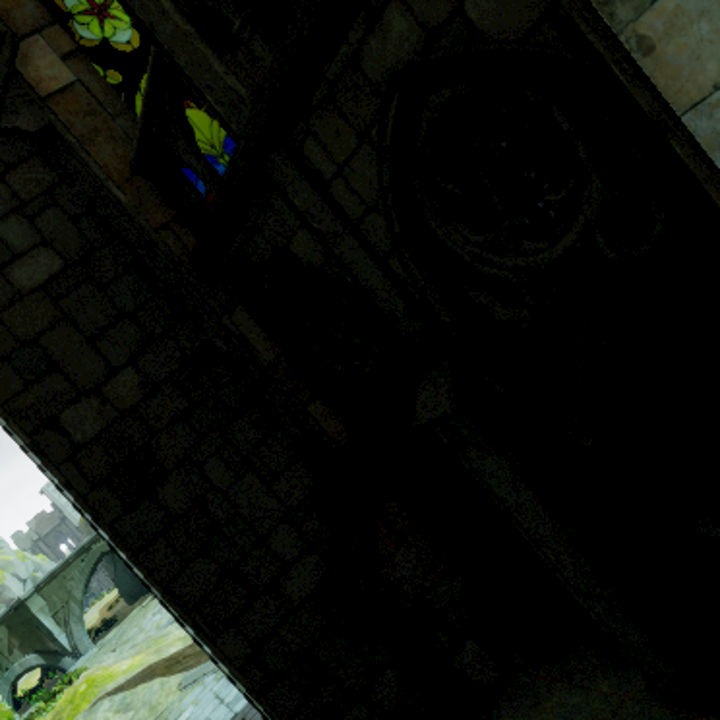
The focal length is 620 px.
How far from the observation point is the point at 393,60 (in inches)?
167

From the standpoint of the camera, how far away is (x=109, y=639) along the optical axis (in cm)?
3051

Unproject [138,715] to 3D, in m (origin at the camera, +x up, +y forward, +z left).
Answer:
(-10.20, 15.80, 6.38)

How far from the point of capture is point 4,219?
6600 millimetres

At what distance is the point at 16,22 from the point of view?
23.7 feet

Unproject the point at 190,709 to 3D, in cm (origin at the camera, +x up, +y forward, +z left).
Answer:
(-895, 1431, 436)

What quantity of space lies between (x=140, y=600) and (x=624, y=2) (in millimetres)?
37406

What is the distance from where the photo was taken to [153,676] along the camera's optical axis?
58.2 ft

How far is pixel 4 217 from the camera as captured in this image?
21.7ft

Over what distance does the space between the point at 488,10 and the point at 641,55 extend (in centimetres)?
109

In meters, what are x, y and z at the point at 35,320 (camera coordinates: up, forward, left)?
(0.42, 6.42, 3.59)

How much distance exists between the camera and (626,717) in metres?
6.16

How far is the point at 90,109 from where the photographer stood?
24.0 ft

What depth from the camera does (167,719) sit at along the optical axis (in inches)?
580
